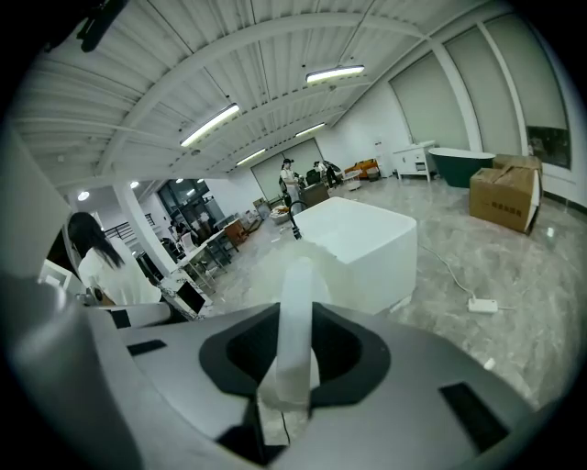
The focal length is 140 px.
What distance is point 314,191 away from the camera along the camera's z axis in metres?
2.86

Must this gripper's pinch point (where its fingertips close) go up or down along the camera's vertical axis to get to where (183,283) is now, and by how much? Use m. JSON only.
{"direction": "down", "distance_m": 0.606}

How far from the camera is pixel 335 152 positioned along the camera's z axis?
19.371 feet

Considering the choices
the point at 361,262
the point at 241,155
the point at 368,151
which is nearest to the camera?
the point at 361,262

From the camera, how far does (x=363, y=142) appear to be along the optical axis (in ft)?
13.68

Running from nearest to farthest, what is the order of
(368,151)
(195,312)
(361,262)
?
(361,262)
(195,312)
(368,151)

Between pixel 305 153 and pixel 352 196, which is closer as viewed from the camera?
pixel 352 196

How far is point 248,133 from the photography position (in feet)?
11.14

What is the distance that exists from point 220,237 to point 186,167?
2323mm

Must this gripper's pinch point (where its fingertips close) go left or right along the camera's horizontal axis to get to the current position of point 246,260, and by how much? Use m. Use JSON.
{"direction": "left", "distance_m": 1.118}

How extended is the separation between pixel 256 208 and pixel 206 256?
151.38 inches

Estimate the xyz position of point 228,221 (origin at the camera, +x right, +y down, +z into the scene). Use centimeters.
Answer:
(-304.2, -65.8, 584.3)

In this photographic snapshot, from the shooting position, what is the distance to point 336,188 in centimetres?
529.7

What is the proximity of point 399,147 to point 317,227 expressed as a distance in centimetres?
356.8

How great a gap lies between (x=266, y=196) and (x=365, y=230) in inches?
248.59

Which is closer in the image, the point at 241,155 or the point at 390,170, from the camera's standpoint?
the point at 390,170

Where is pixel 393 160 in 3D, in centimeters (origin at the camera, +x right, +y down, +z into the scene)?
(292.0, -231.1, 339.9)

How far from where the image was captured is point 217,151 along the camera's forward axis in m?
3.47

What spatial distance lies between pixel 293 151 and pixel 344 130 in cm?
259.1

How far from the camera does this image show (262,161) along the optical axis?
631.5 centimetres

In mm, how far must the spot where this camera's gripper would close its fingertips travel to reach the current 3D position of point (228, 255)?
4334

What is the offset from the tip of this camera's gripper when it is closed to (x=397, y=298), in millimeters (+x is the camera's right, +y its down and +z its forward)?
(746, 405, 729)

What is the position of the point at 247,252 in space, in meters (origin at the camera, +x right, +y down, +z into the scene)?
(-1.251, 0.419, 3.382)

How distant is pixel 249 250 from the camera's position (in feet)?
11.42

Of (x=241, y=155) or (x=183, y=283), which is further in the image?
(x=241, y=155)

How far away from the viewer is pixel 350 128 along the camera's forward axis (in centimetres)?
432.5

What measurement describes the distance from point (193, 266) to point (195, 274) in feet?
2.33
